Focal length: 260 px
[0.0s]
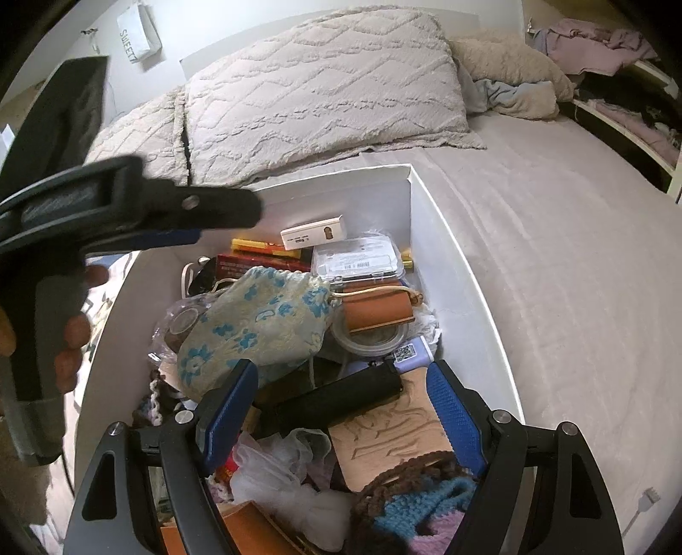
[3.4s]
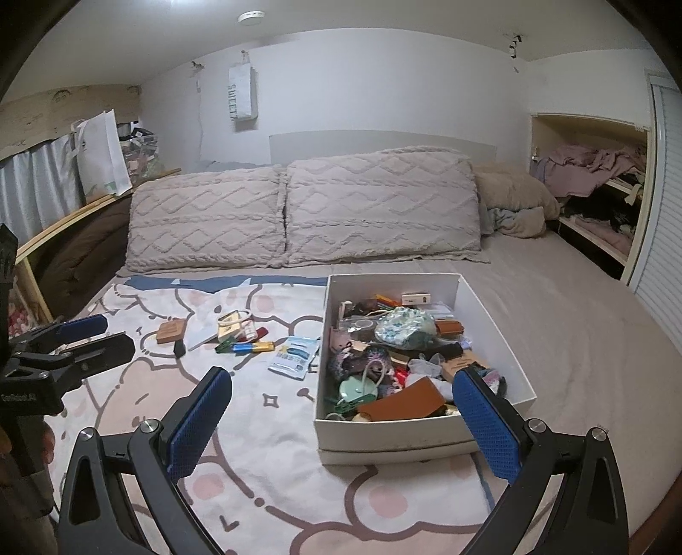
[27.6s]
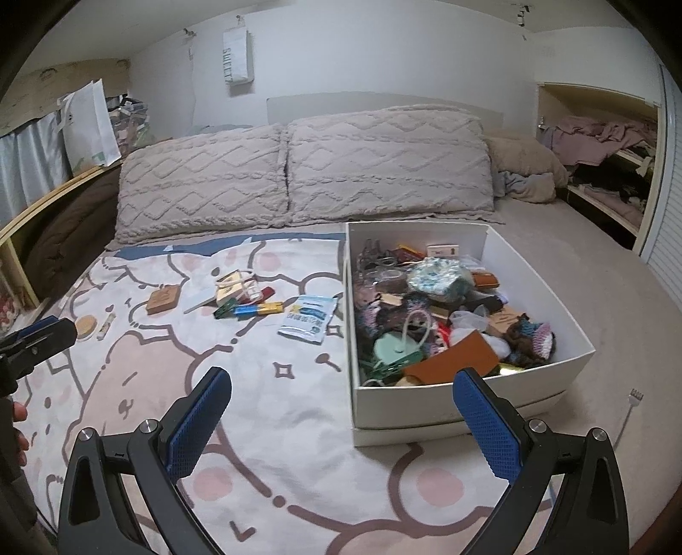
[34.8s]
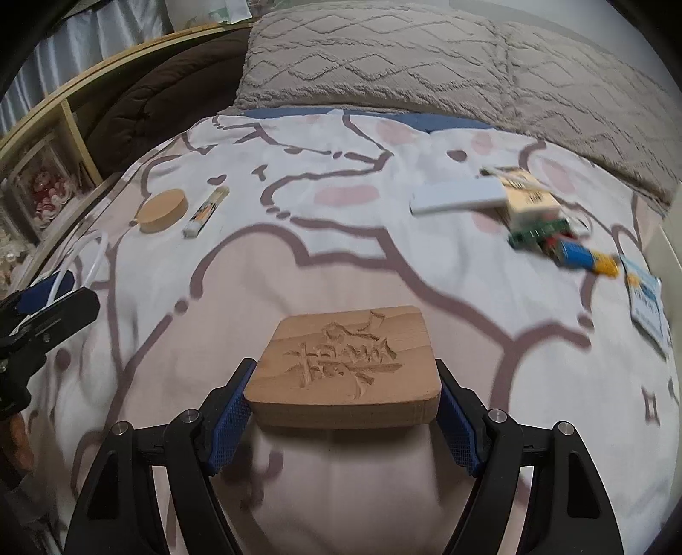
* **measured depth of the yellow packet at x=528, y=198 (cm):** 16.7
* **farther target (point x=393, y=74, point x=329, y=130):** point x=393, y=74
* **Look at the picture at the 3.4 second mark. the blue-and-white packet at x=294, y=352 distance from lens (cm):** 46.3
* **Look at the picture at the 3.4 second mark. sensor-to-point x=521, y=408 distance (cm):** 23.7
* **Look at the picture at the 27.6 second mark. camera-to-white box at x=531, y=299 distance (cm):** 30.2
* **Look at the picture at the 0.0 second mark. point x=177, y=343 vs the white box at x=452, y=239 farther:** point x=177, y=343
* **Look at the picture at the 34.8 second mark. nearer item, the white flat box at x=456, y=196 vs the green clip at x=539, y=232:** green clip
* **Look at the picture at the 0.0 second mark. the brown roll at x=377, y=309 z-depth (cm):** 17.1
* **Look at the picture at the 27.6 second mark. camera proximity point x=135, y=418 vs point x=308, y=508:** point x=308, y=508
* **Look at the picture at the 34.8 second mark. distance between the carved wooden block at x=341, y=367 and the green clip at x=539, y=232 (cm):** 17.3
